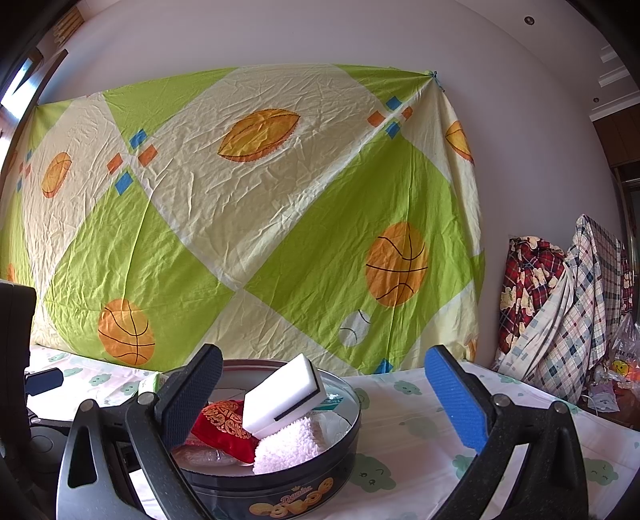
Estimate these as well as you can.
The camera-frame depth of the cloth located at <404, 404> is 33.5 cm.
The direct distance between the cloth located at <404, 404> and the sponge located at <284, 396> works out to 23.1 cm.
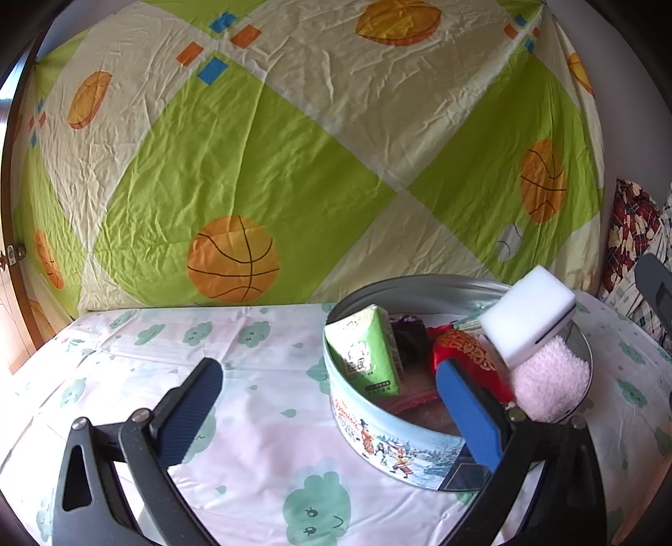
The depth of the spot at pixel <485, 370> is 16.2 cm.
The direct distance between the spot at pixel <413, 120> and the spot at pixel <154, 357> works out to 48.3 cm.
